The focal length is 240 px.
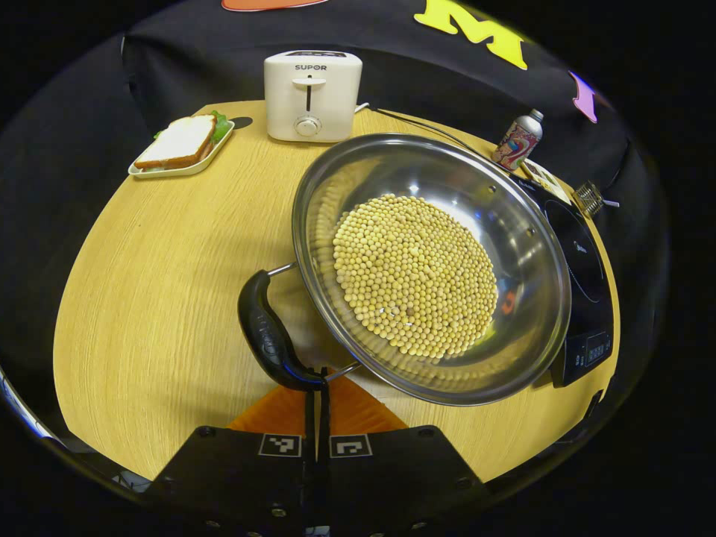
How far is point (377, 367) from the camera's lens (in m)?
0.111

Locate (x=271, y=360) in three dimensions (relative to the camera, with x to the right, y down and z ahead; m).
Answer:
(-0.042, 0.053, 0.106)

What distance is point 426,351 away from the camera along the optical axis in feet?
0.615

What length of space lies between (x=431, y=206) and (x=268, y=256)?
0.637ft

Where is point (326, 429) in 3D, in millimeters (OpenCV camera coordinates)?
(-10, 76, 78)

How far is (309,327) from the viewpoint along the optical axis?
0.182m

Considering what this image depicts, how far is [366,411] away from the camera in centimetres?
9.5

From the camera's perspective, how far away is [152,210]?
0.633 ft

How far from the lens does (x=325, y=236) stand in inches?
8.02

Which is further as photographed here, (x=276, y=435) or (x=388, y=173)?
(x=388, y=173)

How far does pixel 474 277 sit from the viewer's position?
0.236 m

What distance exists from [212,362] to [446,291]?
0.219 meters

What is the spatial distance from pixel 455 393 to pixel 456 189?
247 mm

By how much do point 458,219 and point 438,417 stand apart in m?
0.242

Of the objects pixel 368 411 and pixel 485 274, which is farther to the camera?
pixel 485 274

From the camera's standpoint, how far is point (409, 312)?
20.3 cm

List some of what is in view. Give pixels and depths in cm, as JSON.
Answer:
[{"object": "toaster", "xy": [312, 95], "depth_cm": 21.8}, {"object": "steel pot", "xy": [430, 268], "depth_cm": 23.0}, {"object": "sandwich tray", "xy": [182, 149], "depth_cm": 20.5}, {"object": "counter", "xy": [162, 298], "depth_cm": 15.7}]

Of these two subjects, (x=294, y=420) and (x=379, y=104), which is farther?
(x=379, y=104)
